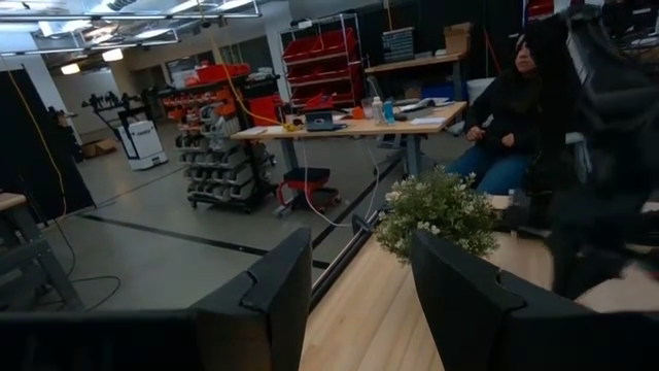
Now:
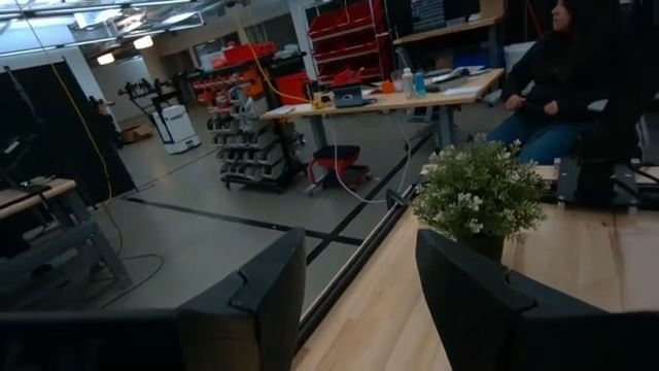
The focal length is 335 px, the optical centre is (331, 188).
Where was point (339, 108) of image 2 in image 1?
[310, 132]
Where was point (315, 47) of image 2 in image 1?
[289, 71]
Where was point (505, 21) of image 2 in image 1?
[468, 57]
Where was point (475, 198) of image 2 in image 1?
[433, 227]
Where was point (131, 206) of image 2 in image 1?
[87, 224]
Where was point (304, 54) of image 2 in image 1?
[278, 77]
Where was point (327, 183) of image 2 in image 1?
[297, 205]
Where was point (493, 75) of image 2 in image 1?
[457, 107]
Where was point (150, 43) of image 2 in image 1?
[120, 57]
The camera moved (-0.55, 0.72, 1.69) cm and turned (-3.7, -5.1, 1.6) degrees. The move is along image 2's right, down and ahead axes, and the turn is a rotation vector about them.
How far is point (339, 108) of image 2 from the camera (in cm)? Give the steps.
Match in image 1: (310, 132)
Lens distortion: small
Corrected for the turn = (310, 132) rotated by (3.7, 5.1, -1.6) degrees = (338, 110)
Parallax in y = 110 - 108 = 2 px, too small to triangulate
Depth ≈ 254.4 cm
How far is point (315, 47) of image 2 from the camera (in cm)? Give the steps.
Match in image 1: (289, 71)
Lens distortion: small
Corrected for the turn = (289, 71) rotated by (3.7, 5.1, -1.6) degrees = (315, 48)
Parallax in y = 48 - 47 = 1 px, too small to triangulate
Depth ≈ 561.2 cm
